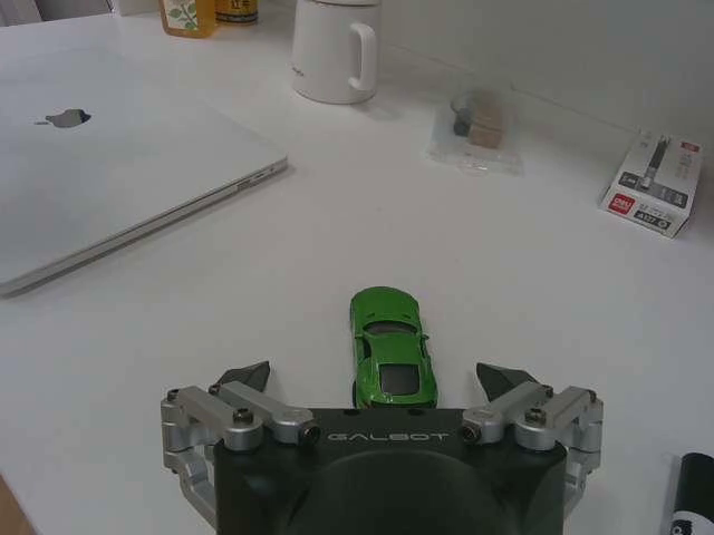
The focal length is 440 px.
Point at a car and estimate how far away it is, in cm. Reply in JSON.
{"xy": [392, 349], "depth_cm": 20.7}
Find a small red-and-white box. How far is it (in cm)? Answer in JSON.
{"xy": [659, 183], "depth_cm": 34.9}
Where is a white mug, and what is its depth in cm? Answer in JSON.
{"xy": [331, 49], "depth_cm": 41.1}
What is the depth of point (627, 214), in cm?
34.5
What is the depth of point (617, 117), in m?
0.47
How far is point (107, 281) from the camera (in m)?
0.25
